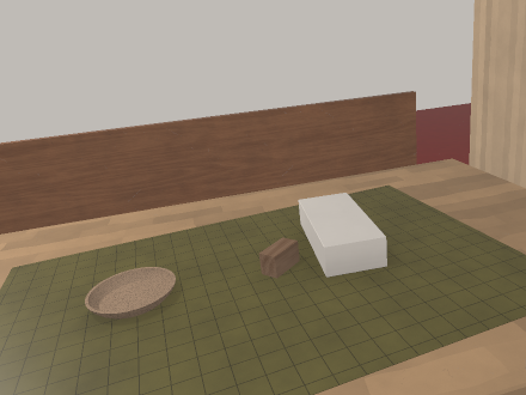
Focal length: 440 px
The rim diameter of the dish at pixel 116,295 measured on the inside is 95 millimetres.
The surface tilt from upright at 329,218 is 90 deg.
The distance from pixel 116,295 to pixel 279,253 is 204 millimetres.
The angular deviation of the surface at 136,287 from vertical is 89 deg.
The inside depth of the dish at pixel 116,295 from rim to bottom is 12 millimetres.
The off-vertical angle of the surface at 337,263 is 0 deg.
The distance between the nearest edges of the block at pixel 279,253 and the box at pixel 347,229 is 23 millimetres.
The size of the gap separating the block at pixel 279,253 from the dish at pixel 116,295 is 104 millimetres.
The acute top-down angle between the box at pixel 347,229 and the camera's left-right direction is 84 deg.
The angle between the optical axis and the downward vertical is 71 deg.
